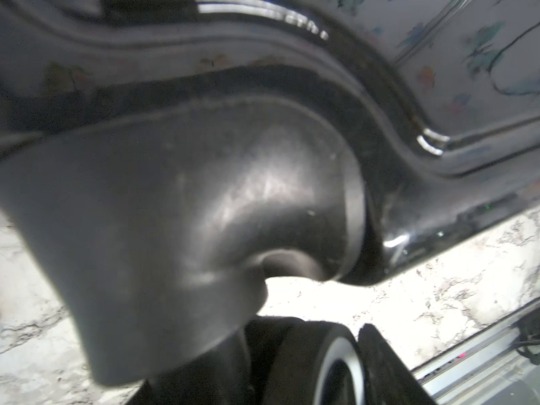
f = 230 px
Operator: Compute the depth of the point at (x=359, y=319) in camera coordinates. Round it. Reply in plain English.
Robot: Roughly 31 centimeters.
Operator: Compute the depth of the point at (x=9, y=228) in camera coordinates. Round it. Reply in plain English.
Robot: Roughly 23 centimeters.
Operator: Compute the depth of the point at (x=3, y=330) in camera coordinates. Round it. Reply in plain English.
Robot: Roughly 22 centimeters.
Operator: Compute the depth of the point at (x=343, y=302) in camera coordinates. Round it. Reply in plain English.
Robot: Roughly 31 centimeters.
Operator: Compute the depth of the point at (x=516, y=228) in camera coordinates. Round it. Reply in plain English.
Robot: Roughly 39 centimeters.
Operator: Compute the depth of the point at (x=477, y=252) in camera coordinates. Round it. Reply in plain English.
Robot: Roughly 37 centimeters.
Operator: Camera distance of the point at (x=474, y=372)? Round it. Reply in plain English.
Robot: Roughly 35 centimeters from the viewpoint.
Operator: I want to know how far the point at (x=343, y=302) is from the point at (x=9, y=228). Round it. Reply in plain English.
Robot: About 38 centimeters, straight-line.
